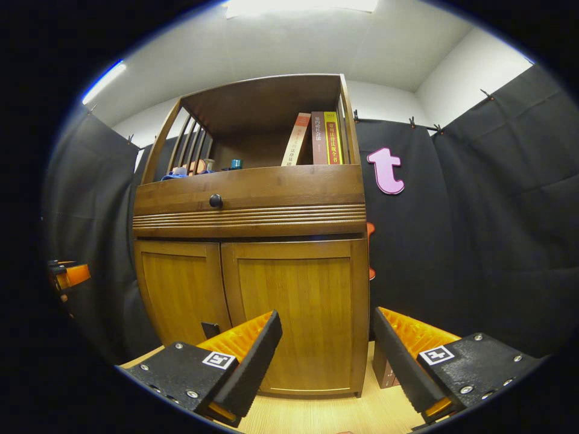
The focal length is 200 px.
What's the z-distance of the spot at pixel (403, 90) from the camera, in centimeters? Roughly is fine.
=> 167 cm
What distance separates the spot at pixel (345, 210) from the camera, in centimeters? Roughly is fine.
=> 34 cm
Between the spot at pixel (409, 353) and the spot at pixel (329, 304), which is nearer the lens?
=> the spot at pixel (409, 353)
